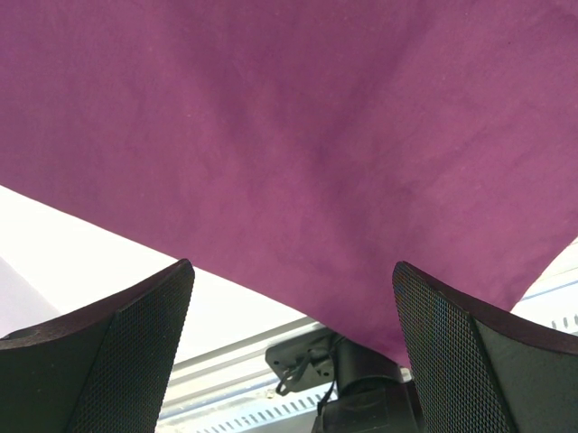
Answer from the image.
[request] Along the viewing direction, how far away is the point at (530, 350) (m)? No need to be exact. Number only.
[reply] 0.06
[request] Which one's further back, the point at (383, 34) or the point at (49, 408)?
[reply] point at (383, 34)
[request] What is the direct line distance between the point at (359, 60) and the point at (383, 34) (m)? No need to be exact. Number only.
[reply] 0.02
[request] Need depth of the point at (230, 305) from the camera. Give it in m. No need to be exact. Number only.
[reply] 0.36
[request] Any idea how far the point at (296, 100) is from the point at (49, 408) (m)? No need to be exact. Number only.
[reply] 0.23
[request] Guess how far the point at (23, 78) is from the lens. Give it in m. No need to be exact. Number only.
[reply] 0.25
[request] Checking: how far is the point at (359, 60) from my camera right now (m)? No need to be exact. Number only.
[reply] 0.24
